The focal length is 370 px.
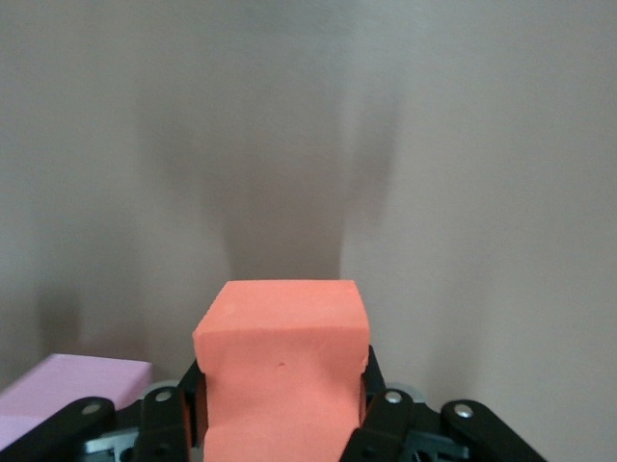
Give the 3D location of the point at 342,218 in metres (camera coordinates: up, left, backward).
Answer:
(0.010, -0.019, -0.225)

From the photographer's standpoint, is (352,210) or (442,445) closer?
(442,445)

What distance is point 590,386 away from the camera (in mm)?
248

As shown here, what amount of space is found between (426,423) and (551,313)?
0.176 metres

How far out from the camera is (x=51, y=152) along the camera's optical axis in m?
0.217

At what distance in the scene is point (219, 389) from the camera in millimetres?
129

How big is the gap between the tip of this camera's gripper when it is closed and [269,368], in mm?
40

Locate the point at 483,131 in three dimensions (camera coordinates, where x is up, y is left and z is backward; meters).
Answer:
(0.060, -0.099, -0.215)

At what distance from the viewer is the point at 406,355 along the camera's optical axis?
0.798 ft

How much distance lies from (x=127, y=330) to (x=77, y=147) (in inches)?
4.60

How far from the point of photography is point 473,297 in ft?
0.771

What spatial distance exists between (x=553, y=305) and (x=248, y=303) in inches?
7.96

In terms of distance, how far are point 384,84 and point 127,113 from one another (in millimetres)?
147

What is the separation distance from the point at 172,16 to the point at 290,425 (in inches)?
8.32

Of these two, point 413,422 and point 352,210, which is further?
point 352,210

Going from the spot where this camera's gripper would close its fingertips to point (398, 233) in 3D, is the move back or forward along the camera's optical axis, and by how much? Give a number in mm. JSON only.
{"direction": "forward", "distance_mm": 62}

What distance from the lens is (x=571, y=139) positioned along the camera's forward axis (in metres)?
0.216

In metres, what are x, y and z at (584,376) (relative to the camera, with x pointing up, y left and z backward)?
(-0.095, -0.182, -0.247)

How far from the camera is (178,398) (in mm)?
114

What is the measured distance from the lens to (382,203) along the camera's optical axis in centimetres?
22.3

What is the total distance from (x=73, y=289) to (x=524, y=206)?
28.4 centimetres

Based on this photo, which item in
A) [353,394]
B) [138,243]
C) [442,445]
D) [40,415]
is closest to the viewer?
[442,445]

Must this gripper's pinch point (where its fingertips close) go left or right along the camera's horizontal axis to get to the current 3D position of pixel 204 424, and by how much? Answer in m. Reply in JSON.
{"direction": "left", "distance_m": 0.027}

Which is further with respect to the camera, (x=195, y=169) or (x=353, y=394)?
(x=195, y=169)

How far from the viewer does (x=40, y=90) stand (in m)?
0.210

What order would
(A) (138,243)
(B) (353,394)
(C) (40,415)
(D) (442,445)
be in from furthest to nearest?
(A) (138,243) → (C) (40,415) → (B) (353,394) → (D) (442,445)

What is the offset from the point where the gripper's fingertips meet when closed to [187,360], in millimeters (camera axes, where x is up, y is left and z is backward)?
(-20, 71, -80)
